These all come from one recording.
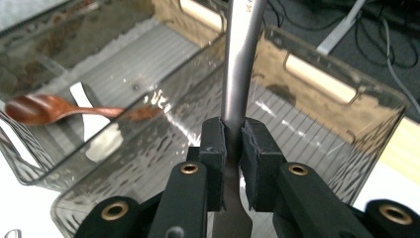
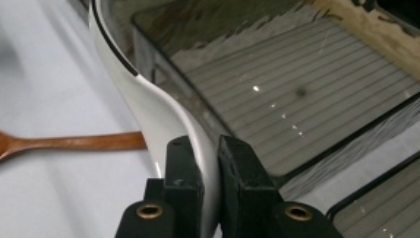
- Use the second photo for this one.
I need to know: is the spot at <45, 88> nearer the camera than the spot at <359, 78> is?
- Yes
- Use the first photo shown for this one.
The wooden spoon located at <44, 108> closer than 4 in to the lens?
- No
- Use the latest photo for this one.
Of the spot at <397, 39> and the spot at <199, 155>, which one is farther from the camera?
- The spot at <397, 39>
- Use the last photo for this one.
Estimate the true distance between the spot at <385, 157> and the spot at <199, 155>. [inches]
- 9.0 in
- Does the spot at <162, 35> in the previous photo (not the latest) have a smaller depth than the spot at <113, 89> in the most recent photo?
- No
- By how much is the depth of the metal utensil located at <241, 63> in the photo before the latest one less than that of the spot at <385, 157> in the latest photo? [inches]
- 7.2 in
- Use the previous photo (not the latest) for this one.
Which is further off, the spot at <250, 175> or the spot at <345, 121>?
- The spot at <345, 121>
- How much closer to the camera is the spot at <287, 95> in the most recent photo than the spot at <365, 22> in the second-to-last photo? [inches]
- 40.9 in
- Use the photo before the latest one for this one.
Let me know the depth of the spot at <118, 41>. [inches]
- 12.5 in
